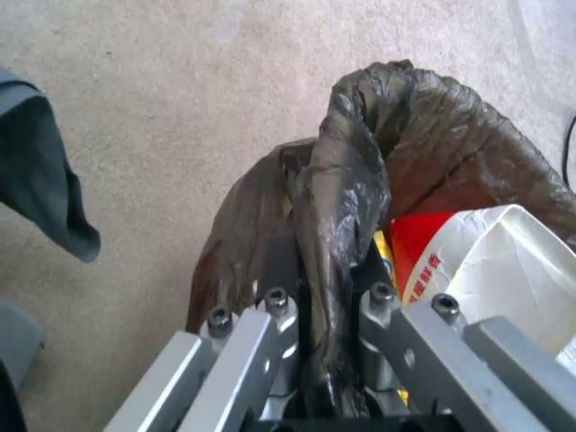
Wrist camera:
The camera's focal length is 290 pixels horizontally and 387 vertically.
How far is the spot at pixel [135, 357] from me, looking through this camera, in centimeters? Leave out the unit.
35.6
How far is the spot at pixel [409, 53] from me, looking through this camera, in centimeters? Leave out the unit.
64.9
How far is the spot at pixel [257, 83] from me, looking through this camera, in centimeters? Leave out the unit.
50.5
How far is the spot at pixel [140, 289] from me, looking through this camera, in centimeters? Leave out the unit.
37.6
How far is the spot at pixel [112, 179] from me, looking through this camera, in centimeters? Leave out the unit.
39.4
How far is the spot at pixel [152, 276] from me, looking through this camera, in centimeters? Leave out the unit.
38.3
